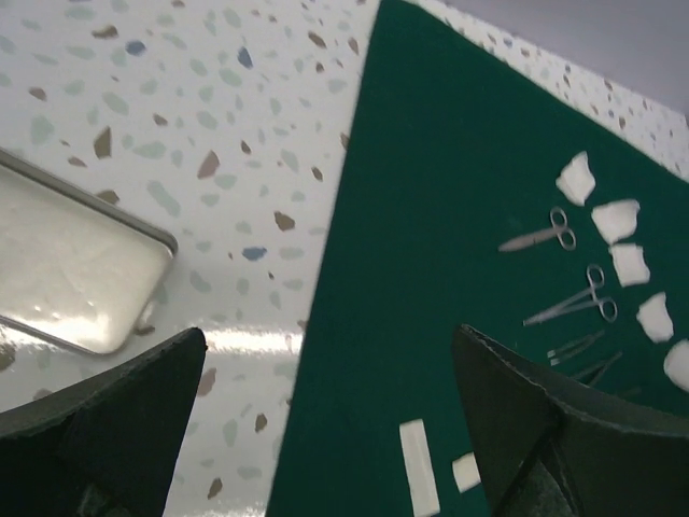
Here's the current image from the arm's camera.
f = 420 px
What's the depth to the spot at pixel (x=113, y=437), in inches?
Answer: around 3.5 in
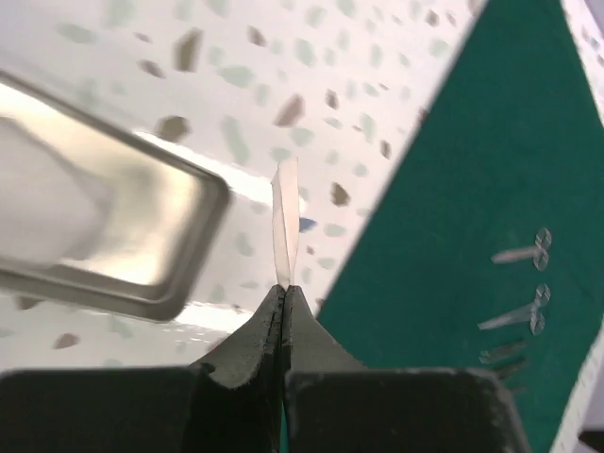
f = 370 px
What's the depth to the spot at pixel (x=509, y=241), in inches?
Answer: around 16.9 in
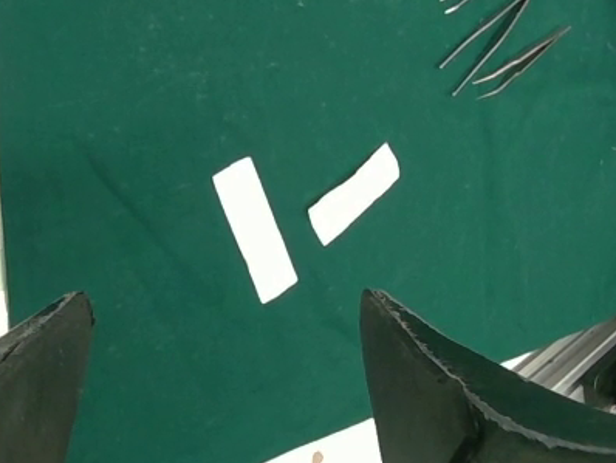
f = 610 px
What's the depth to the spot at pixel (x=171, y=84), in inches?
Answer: around 10.3 in
